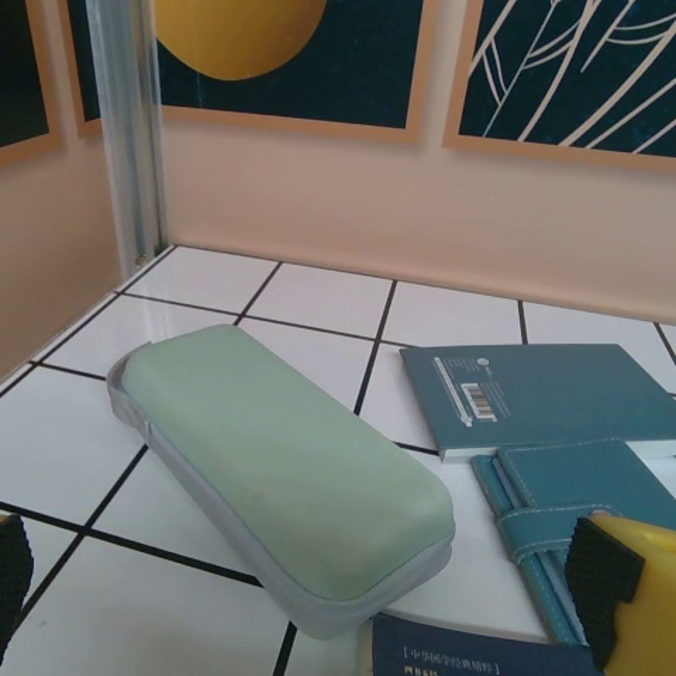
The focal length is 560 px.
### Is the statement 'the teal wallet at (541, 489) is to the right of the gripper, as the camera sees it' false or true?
True

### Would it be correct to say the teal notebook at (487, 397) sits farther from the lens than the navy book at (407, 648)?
Yes

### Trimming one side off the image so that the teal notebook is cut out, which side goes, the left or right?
Right

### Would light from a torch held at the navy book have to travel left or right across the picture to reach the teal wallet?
Right

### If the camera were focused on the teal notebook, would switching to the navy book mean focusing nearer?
Yes

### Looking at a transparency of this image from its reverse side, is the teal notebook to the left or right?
Left

